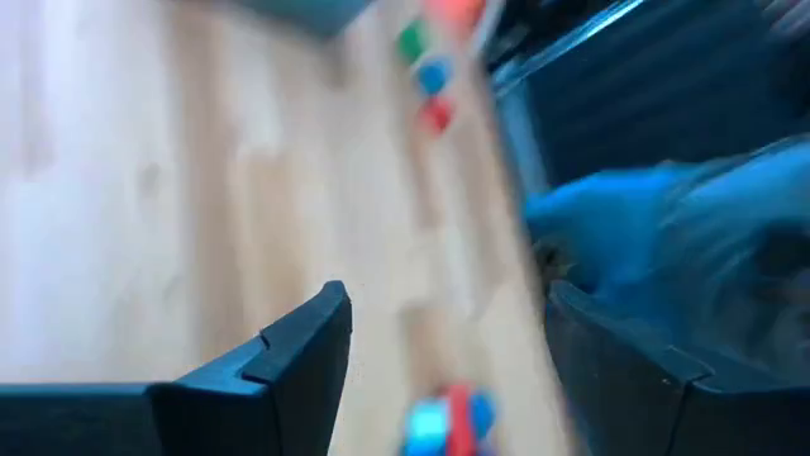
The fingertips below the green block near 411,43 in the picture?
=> yes
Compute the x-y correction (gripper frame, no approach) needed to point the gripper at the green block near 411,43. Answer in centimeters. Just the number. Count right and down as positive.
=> (-0.8, -9.9)
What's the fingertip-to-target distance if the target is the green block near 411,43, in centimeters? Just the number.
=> 43.1
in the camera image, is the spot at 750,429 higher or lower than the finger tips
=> lower
